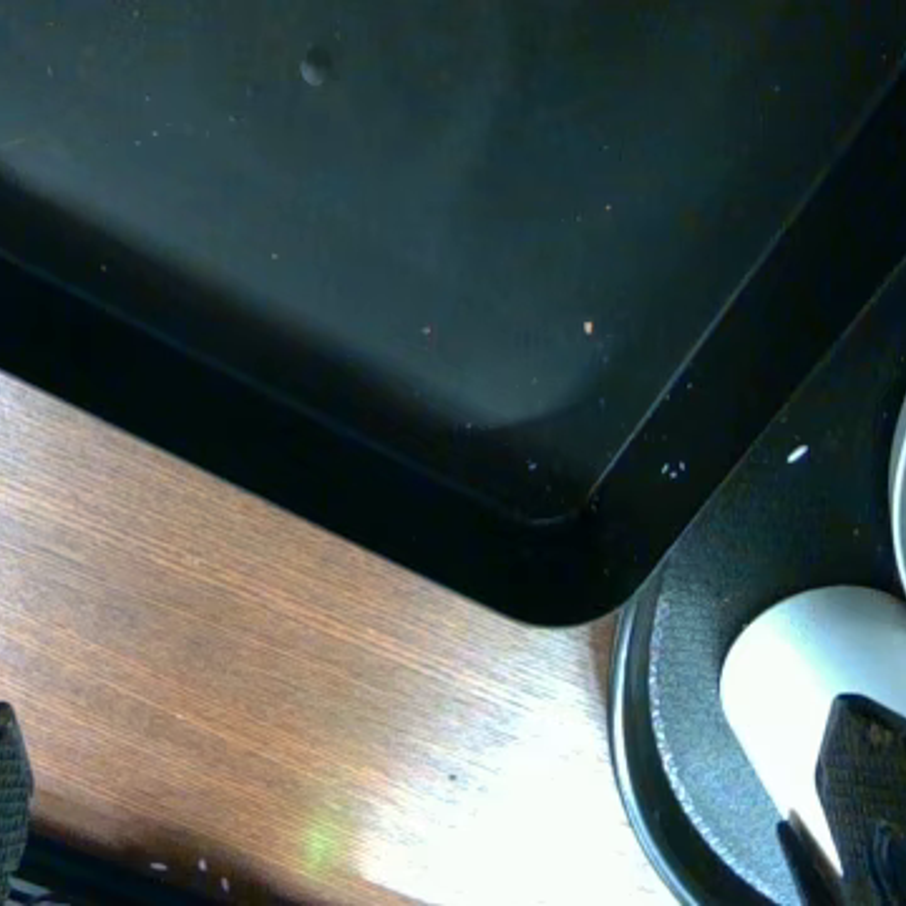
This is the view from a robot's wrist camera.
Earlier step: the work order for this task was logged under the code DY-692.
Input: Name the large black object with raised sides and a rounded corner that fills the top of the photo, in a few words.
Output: a black tray
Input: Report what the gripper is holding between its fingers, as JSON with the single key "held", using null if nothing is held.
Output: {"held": null}
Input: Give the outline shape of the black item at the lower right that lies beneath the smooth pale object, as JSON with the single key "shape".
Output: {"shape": "round"}
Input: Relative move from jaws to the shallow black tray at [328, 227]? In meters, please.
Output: left 0.026 metres, up 0.031 metres, forward 0.152 metres
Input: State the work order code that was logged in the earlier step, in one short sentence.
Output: The work order code was DY-692.
